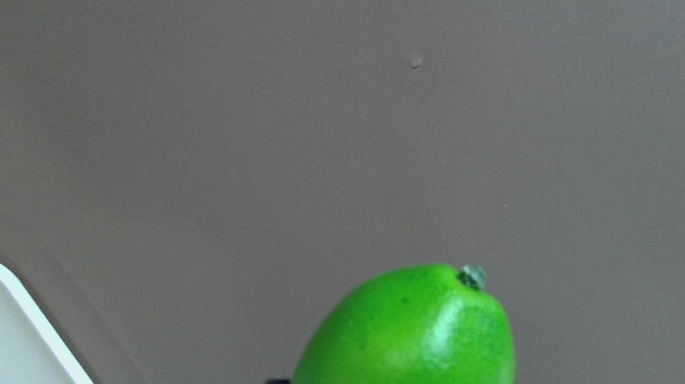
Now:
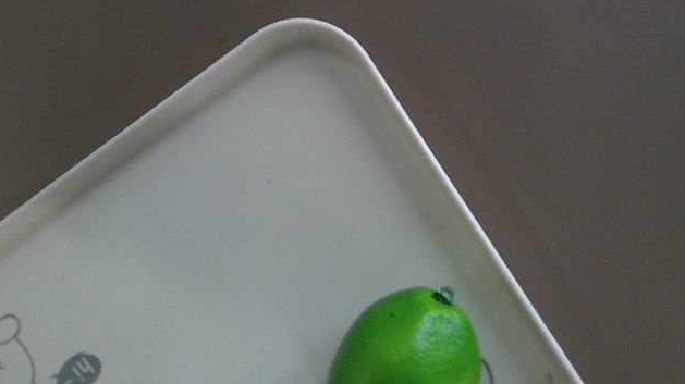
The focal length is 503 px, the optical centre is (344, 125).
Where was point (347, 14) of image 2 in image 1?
[8, 240]
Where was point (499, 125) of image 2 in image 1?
[133, 334]
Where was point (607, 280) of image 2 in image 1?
out of view
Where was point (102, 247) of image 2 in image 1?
out of view
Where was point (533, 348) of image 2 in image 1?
out of view
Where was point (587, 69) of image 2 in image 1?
[197, 293]
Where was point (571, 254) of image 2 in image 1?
out of view
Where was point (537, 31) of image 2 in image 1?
[158, 261]
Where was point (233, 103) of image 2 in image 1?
out of view
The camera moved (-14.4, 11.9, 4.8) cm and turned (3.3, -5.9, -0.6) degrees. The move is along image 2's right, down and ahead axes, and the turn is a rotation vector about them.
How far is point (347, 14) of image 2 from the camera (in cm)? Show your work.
In image 1: (8, 240)
Lens distortion: small
Without the rotation = (8, 240) rotated by (-3.3, 5.9, 0.6) degrees = (73, 260)
Disparity in x = 73 - 347 = -274 px
Pixels from centre = 73 - 344 = -271 px
Depth = (focal length * move right - pixels from centre * move ahead) / disparity = (503 * (-14.4) - (-271) * 4.8) / (-274) = (-7243.2 - (-1300.8)) / (-274) = -5942.4 / (-274) = 21.7 cm
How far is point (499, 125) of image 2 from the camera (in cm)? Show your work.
In image 1: (133, 334)
Lens distortion: small
Without the rotation = (133, 334) rotated by (-3.3, 5.9, 0.6) degrees = (185, 358)
Disparity in x = 185 - 499 = -314 px
Pixels from centre = 185 - 344 = -159 px
Depth = (focal length * move right - pixels from centre * move ahead) / disparity = (503 * (-14.4) - (-159) * 4.8) / (-314) = (-7243.2 - (-763.2)) / (-314) = -6480 / (-314) = 20.6 cm
